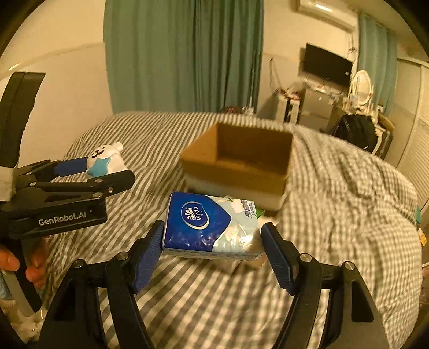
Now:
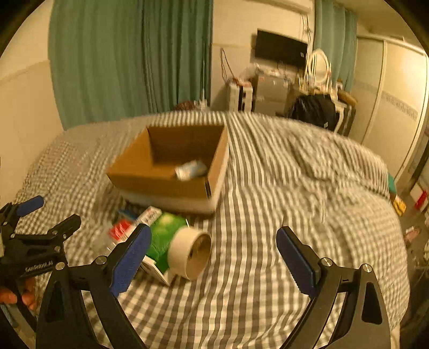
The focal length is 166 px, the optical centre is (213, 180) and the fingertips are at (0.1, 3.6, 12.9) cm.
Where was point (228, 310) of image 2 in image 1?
[284, 300]
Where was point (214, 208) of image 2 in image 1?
[280, 207]
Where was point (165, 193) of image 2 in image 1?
[237, 185]
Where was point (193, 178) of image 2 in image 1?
[270, 175]
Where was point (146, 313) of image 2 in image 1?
[205, 299]
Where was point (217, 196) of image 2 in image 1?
[283, 196]
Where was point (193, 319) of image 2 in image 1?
[256, 307]
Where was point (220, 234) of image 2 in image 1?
[283, 231]
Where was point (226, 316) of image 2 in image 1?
[283, 306]
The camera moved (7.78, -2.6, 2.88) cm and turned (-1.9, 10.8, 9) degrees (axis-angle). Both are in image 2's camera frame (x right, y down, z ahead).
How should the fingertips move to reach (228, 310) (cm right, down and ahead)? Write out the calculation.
In image 1: (284, 300)
Lens distortion: too large to triangulate
Depth by eye: about 18.4 cm
Right of the camera: about 2.1 cm
Down from the camera: about 18.7 cm
From the fingertips = (right, down, depth) - fingertips = (2.1, 18.7, 18.4) - (0.1, 3.6, 12.9) = (2.0, 15.1, 5.5) cm
Would the fingertips close on that exact spot? no
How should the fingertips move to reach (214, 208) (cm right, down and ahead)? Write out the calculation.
In image 1: (280, 207)
Lens distortion: too large to triangulate
Depth by eye: about 30.6 cm
Right of the camera = (x - centre x) * depth / focal length = (214 - 213) * 30.6 / 166 = 0.2 cm
Down from the camera = (y - centre y) * depth / focal length = (208 - 180) * 30.6 / 166 = 5.2 cm
From the fingertips = (right, down, depth) - fingertips = (0.2, 5.2, 30.6) - (0.1, 3.6, 12.9) = (0.1, 1.6, 17.7) cm
Would the fingertips close on that exact spot? no
